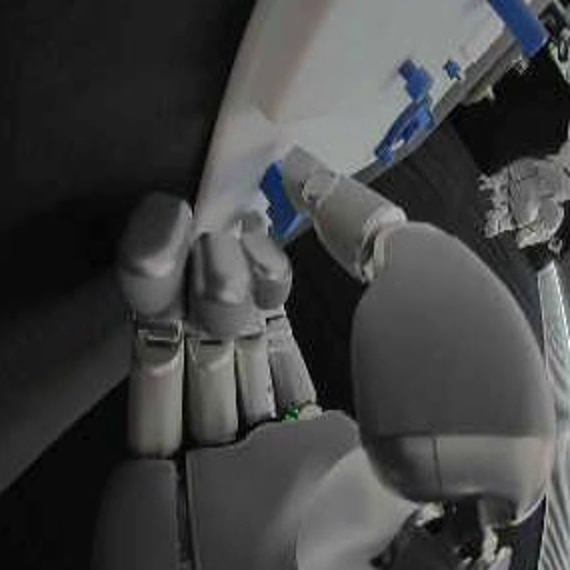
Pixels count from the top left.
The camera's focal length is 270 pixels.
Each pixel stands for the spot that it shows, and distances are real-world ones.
1. Distance between the point at 259,95 and the point at 109,341 please
Roughly is fine.
0.15 meters
2. Distance between the point at 197,85 and the point at 243,21 please
Roughly is fine.
0.02 meters
3. Distance between the point at 205,417 and the point at 531,131 please
Roughly is fine.
3.19 meters
